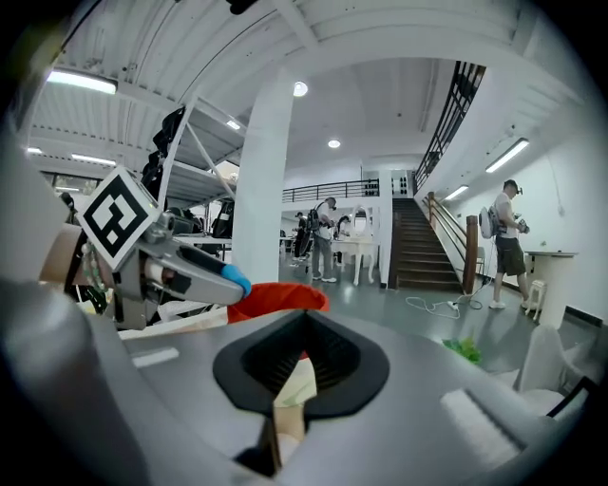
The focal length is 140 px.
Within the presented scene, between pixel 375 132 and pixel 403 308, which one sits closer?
pixel 403 308

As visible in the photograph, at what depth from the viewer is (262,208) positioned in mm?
859

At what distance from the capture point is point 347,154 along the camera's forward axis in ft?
20.176

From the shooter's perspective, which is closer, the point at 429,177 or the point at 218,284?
the point at 218,284

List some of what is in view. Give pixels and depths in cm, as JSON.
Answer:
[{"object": "bucket", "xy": [277, 297], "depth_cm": 32.1}]

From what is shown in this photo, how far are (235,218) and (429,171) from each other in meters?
5.585

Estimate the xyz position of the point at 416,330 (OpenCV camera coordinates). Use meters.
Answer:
(1.026, 0.865, 1.019)

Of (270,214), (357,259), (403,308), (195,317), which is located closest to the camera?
(195,317)

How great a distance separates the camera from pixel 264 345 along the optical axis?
0.064 metres

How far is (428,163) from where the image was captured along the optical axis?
3.473m

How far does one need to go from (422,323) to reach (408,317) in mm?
162

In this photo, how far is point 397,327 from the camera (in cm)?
113.8

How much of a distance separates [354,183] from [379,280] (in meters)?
5.203

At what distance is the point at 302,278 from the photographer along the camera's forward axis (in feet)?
9.349

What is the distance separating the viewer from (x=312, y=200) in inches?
266.29

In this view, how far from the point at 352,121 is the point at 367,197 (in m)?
3.258

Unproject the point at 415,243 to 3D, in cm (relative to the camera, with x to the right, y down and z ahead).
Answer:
(253.7, 9.8, 290.7)

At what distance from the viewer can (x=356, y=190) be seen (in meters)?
6.392
